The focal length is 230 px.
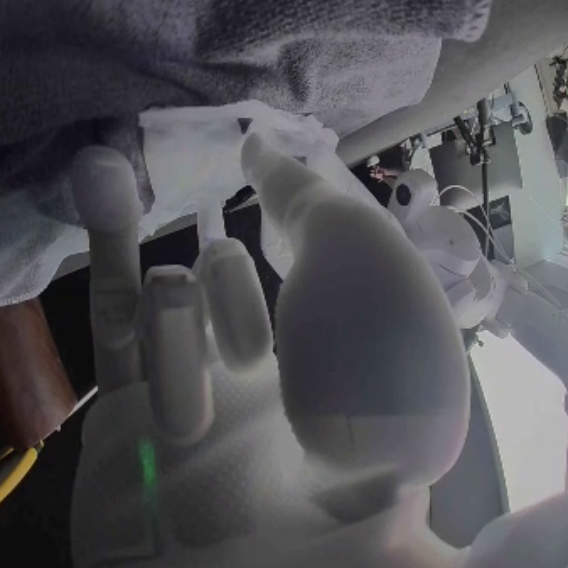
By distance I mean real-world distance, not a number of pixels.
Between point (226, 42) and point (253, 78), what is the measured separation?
0.021 metres

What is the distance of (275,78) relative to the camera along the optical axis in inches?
2.60

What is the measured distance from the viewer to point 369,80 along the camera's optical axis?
10.0 cm

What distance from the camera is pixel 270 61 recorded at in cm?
6.2

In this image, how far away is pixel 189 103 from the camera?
53mm

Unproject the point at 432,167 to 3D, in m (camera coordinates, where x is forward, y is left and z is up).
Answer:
(0.976, -0.783, 0.456)

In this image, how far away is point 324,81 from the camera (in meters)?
0.080

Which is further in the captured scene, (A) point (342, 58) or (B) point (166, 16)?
(A) point (342, 58)

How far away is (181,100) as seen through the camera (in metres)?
0.050

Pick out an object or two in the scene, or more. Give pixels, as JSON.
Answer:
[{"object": "holder", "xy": [17, 349]}, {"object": "mask", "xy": [199, 155]}, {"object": "scissors", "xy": [4, 476]}]

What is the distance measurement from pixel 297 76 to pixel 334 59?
16 millimetres

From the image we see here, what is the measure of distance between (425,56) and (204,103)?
118mm

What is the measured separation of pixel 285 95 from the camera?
7.1cm

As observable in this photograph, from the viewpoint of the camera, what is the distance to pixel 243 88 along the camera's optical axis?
0.189ft

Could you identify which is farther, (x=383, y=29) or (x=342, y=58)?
(x=342, y=58)

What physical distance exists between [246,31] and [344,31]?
2.2 centimetres

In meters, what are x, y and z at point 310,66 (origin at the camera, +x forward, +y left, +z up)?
(0.065, -0.011, 0.061)
